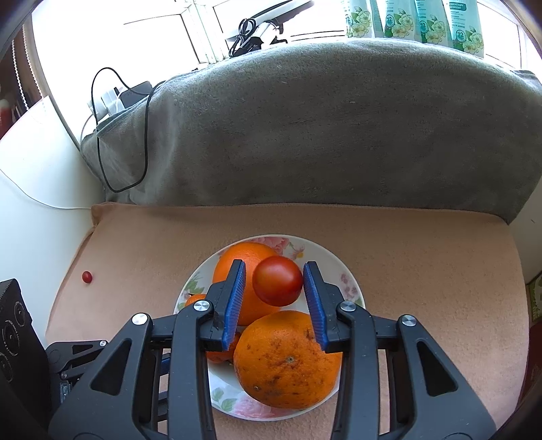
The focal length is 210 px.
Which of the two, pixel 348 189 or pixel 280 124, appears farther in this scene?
pixel 348 189

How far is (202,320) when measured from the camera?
71 mm

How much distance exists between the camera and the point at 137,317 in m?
0.063

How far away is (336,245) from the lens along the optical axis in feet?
0.699

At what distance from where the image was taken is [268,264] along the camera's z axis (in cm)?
11.3

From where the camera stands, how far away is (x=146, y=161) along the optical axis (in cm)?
23.2

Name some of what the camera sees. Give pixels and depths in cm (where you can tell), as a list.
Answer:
- floral plate (342, 270): 17.0 cm
- grey blanket-covered ridge (322, 135): 17.1 cm
- red tomato (277, 285): 10.8 cm
- black cable (146, 135)
- small red berry (87, 276)

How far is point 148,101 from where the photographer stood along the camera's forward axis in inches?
7.94

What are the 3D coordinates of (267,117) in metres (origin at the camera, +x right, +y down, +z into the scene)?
(-0.005, -0.084, 0.170)

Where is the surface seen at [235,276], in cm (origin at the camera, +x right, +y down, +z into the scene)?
(-1.9, 3.2, 10.1)

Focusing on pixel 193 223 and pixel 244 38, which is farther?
pixel 193 223

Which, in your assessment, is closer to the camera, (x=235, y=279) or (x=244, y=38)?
(x=235, y=279)

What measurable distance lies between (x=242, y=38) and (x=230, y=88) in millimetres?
130

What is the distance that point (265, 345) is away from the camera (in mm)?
105

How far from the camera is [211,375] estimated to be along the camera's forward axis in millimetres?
141

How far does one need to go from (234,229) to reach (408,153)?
0.221 m

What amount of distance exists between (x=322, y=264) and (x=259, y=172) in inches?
4.58

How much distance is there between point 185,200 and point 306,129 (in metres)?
0.209
